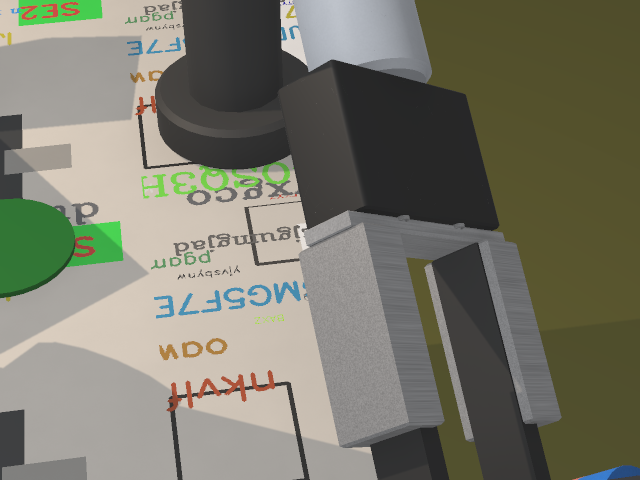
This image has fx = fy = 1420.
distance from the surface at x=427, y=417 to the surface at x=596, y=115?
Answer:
166.4 cm.
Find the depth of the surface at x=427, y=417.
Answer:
47.9 cm.
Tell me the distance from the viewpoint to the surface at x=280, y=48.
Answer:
99.1 cm.
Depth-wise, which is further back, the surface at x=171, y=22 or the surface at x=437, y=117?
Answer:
The surface at x=171, y=22.
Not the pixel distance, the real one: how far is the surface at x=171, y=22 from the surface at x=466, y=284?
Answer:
64.7 cm.
